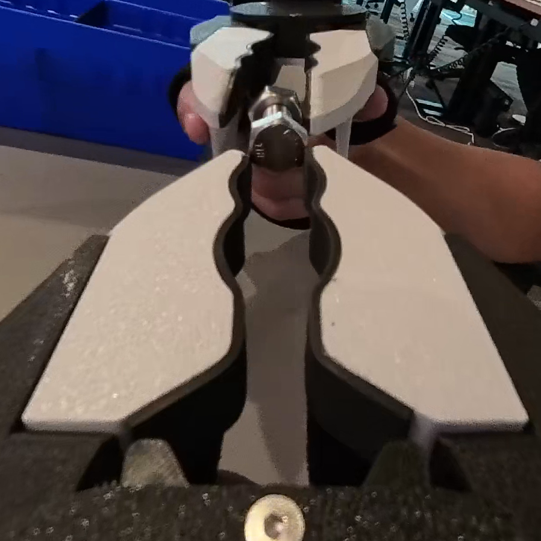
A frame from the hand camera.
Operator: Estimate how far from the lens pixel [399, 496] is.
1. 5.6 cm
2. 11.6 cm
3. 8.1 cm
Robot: 1
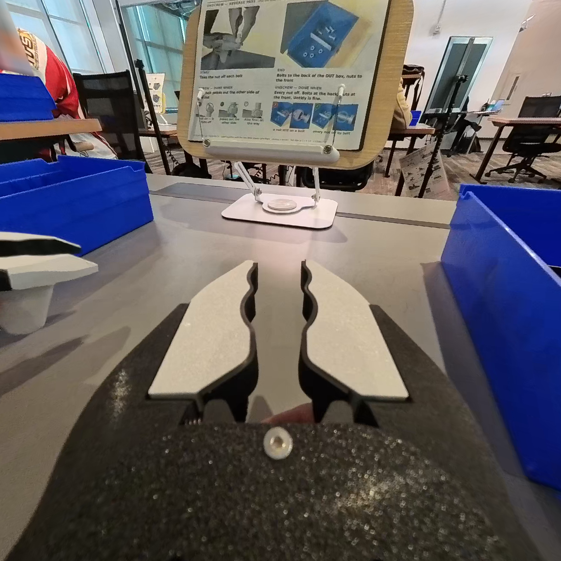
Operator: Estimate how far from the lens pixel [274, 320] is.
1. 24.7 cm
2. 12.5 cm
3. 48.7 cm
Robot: 1
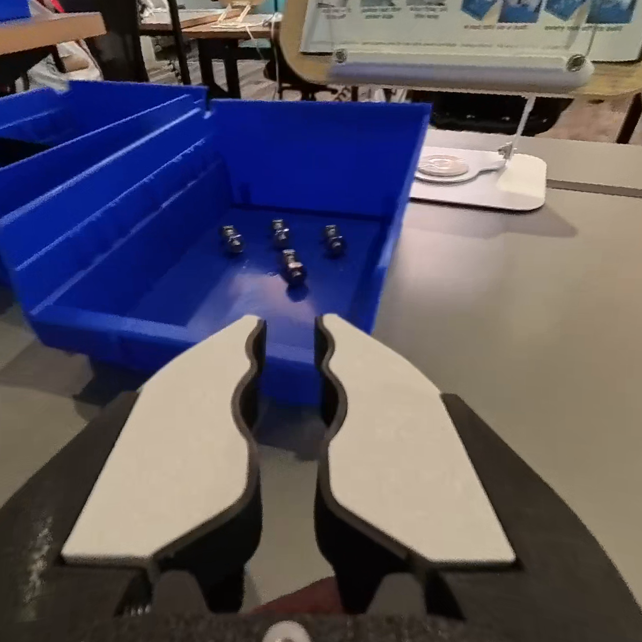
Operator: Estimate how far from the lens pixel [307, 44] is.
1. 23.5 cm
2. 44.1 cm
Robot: 2
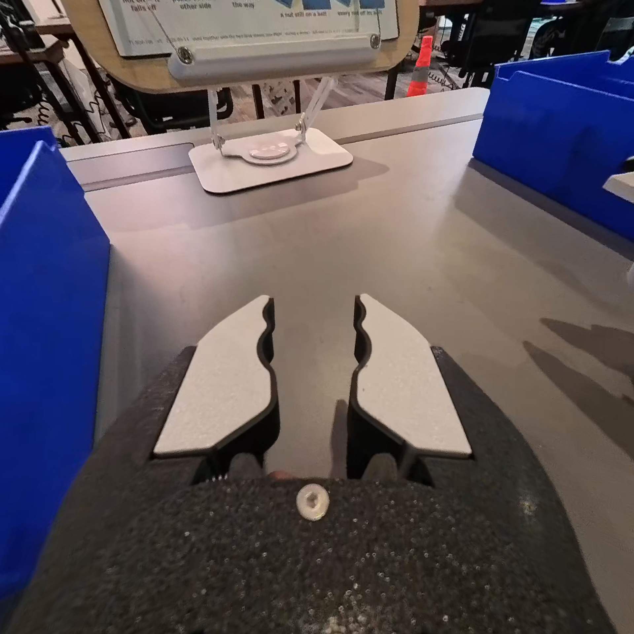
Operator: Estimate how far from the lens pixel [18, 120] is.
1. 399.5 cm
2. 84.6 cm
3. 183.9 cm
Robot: 3
